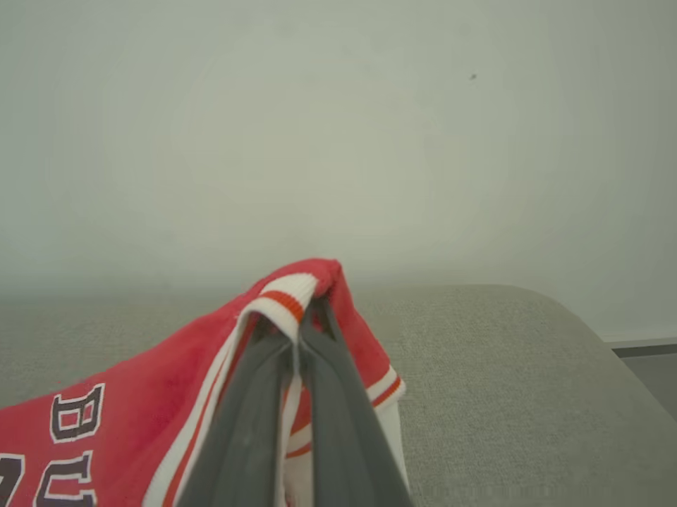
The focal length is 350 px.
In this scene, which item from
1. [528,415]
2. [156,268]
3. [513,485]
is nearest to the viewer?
[513,485]

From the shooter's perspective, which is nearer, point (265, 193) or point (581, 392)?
point (581, 392)

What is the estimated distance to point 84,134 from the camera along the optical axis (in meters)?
0.381

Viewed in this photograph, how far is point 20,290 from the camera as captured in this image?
479 millimetres

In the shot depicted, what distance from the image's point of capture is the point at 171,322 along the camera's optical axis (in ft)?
1.115

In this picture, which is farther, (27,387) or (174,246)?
(174,246)

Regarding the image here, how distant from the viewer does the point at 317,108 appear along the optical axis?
15.75 inches

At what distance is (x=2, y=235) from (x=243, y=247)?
33.4 centimetres

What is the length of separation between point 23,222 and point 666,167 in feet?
2.832

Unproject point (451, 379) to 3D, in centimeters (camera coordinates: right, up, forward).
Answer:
(9.2, -10.3, 28.1)

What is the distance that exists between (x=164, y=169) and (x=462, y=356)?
1.283 ft

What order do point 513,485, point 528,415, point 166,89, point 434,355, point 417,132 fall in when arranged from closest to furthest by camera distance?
point 513,485 < point 528,415 < point 434,355 < point 166,89 < point 417,132

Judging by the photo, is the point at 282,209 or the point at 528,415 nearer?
the point at 528,415

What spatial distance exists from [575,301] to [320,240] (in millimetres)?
449

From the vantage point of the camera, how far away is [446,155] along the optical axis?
0.445m

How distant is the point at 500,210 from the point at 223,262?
15.53 inches

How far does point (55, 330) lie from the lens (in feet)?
1.080

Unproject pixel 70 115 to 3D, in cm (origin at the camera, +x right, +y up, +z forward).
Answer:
(-30.2, 15.7, 37.0)

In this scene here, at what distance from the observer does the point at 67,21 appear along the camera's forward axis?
1.074ft

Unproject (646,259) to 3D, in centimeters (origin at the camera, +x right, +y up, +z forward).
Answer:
(48.1, -1.0, 56.3)

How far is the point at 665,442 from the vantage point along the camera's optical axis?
0.796ft

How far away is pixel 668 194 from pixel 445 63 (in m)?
0.384

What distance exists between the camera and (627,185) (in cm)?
49.3
